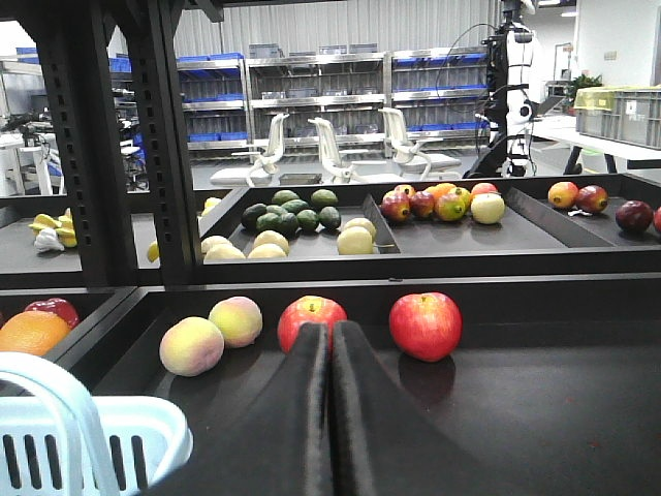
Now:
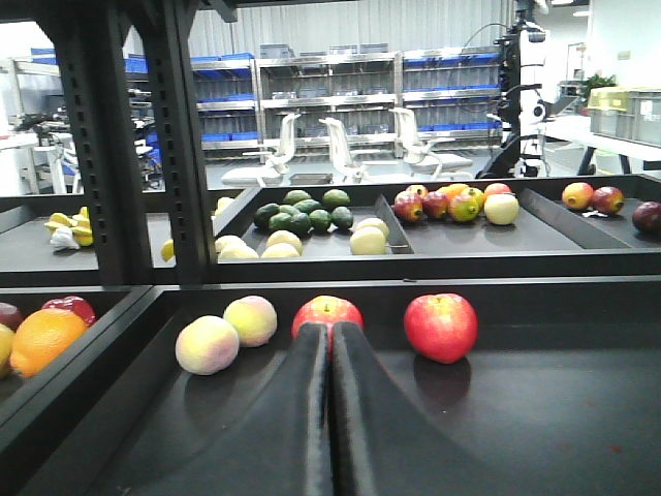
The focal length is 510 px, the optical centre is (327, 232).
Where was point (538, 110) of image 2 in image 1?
[525, 109]
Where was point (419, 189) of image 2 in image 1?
[407, 189]
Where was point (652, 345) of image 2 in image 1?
[633, 342]
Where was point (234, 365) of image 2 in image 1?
[219, 366]
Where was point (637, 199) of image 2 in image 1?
[621, 198]
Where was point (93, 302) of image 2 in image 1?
[76, 304]
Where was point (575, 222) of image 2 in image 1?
[560, 221]
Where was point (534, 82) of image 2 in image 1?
[521, 82]
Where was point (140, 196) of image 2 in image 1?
[125, 197]
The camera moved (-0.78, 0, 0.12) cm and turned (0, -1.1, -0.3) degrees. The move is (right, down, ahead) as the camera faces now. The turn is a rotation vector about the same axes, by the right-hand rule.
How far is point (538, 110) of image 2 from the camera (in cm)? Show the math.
Same point in image 1: (525, 109)
Lens distortion: small
Corrected for the turn = (525, 109) rotated by (0, 1.1, 0.3) degrees = (537, 109)
Shift in x = 537 − 538 = -1 px, too small to triangulate
Depth ≈ 217.0 cm
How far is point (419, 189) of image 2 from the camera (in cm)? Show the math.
Same point in image 1: (407, 189)
Lens distortion: small
Corrected for the turn = (407, 189) rotated by (0, 1.1, 0.3) degrees = (417, 189)
Shift in x = 417 − 419 = -2 px, too small to triangulate
Depth ≈ 148.7 cm
